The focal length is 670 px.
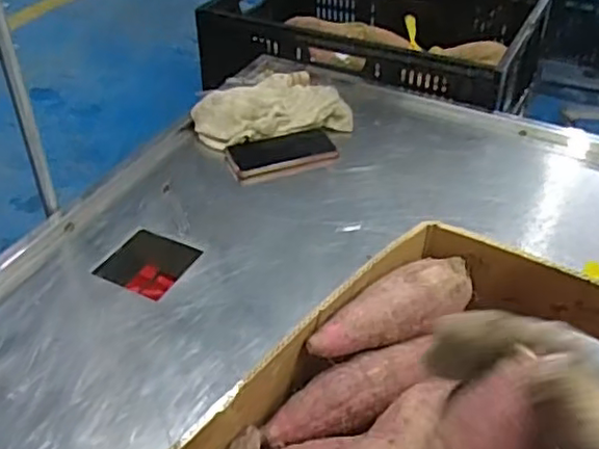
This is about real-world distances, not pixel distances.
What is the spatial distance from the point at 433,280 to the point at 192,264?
1.262 ft

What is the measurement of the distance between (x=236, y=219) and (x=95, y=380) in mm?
296

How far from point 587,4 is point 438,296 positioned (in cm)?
233.0

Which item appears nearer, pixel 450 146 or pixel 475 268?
pixel 475 268

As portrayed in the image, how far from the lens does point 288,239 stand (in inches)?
34.53

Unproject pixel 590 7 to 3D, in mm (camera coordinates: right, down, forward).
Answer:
(1070, -798, 2469)

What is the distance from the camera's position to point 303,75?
1129 mm

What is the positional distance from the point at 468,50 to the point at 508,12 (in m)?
0.114

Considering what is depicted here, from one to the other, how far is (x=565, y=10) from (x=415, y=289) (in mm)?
2358

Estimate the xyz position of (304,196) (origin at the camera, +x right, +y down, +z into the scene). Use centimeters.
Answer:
(0.7, -3.9, 94.2)

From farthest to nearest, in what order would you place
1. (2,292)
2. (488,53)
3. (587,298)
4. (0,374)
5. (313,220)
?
(488,53)
(313,220)
(2,292)
(0,374)
(587,298)

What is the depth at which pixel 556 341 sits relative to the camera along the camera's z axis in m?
0.245

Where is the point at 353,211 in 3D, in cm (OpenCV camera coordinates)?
(7.4, -1.8, 92.2)

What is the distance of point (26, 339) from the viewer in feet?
2.419

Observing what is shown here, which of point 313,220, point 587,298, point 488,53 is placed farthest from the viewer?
point 488,53

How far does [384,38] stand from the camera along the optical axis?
55.07 inches

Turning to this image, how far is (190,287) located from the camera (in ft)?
2.617

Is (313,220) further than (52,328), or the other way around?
(313,220)

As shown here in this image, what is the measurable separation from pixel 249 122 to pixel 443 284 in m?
0.547

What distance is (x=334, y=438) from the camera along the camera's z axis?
19.06 inches

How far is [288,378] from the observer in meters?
0.496

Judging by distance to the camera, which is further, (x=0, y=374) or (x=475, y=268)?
(x=0, y=374)

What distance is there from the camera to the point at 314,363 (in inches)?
19.85
